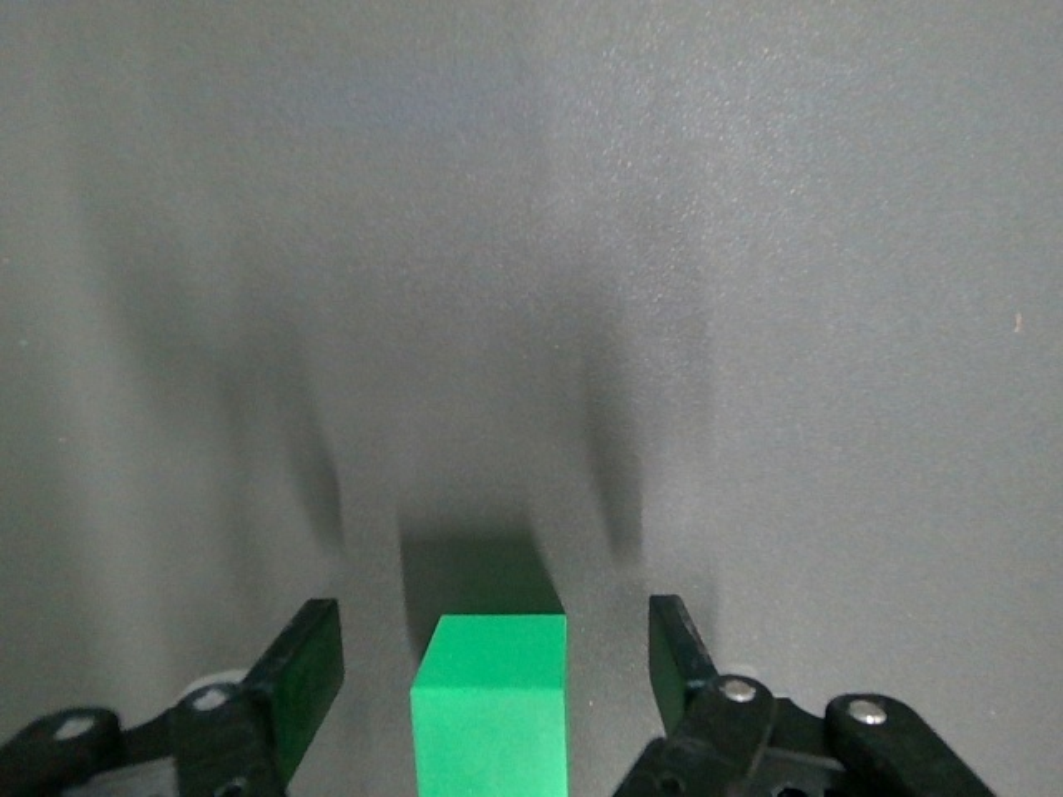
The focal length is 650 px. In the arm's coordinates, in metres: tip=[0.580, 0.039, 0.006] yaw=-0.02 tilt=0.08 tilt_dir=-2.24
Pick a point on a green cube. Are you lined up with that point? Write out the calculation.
Green cube: at (489, 688)
Going straight down, the gripper lands at: (496, 648)
Gap right in the image: about 0.002 m
Gap up in the image: about 0.006 m (as if seen from straight overhead; perspective puts the point's pixel below the landing spot)
Image right, in the arm's axes = (cos(yaw), sin(yaw)) = (cos(-0.02), sin(-0.02)) = (1.000, -0.020)
Image up, in the arm's axes = (-sin(yaw), cos(yaw)) = (0.020, 1.000)
Move = gap right * image right + gap up * image up = 0.002 * (1.000, -0.020) + 0.006 * (0.020, 1.000) = (0.002, 0.006) m
Goal = tip + move = (0.580, 0.039) + (0.002, 0.006) = (0.582, 0.045) m
Distance to move = sqrt(0.002^2 + 0.006^2) = 0.006 m
Lined up (within 0.02 m)? 0.006 < 0.02, so yes
